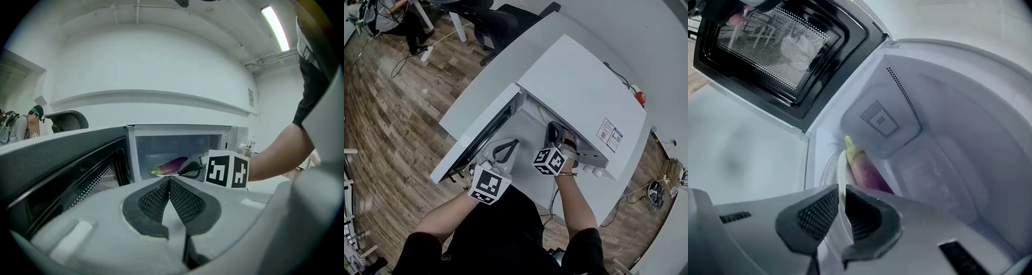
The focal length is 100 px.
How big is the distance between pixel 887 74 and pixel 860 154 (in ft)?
0.44

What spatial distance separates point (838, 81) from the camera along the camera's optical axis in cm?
14.5

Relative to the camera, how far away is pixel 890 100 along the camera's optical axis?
8.15 inches

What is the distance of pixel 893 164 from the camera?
0.33 meters

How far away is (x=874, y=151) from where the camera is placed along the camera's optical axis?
322 millimetres

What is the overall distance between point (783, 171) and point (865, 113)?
7.97 inches

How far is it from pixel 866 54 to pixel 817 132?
0.16 metres

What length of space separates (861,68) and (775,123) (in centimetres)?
19.8

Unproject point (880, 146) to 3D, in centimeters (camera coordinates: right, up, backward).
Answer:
(6.7, -2.8, -32.4)

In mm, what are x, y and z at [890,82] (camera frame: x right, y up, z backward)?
(54, 94, -160)

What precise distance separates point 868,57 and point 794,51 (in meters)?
0.12

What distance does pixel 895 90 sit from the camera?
17.6 cm

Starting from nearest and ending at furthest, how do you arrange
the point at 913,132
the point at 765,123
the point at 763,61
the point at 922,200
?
the point at 763,61, the point at 765,123, the point at 922,200, the point at 913,132

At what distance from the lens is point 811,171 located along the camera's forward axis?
133 mm

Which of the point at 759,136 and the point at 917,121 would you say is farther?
the point at 917,121

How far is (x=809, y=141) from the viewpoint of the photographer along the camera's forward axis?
8.00 inches

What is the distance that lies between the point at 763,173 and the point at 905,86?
0.907 feet

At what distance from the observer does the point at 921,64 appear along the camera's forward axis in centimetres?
7.9

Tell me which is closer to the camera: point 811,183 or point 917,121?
point 811,183

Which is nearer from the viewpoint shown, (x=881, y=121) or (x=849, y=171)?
(x=849, y=171)

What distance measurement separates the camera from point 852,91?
0.513 ft

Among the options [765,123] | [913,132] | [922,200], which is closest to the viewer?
[765,123]

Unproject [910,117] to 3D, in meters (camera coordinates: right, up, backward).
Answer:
(0.132, 0.052, -0.249)
